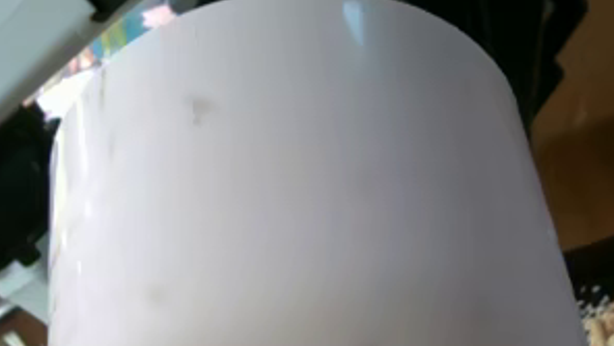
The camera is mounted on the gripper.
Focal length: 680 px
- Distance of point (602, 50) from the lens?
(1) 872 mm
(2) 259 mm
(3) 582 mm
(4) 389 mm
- (1)
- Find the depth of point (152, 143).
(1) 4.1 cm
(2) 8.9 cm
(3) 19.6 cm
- (2)
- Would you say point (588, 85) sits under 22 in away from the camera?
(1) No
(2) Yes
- (1)
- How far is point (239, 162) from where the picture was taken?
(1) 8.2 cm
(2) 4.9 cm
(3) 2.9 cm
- (1)
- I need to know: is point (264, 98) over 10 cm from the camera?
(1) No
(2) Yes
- (1)
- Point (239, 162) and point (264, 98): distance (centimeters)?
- 0.9 cm
